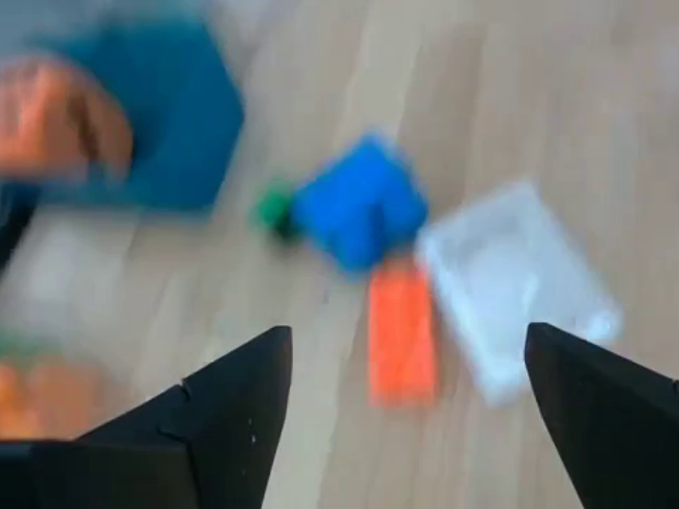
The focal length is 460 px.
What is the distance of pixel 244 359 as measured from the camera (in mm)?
85

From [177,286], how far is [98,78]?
7.70 inches

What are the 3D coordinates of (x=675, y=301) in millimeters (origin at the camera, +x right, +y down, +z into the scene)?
(164, 23, 213)

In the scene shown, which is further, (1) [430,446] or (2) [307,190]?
(2) [307,190]

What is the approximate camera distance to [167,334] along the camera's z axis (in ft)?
0.987

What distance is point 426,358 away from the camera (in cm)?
21.9

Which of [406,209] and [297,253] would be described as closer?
[406,209]

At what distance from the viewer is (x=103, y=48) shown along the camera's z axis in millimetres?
354

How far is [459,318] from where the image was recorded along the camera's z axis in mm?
224

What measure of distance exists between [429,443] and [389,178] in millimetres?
141

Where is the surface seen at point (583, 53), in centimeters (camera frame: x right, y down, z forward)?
(15.9, -13.1, 28.8)

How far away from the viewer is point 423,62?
0.328 metres

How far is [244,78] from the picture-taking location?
1.257 ft

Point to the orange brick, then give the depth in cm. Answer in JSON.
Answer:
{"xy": [402, 335], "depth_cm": 22.8}

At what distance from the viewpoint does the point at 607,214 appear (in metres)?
0.241

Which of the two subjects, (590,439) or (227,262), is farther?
(227,262)

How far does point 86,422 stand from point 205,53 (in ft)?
0.805

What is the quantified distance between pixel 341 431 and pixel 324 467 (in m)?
0.019
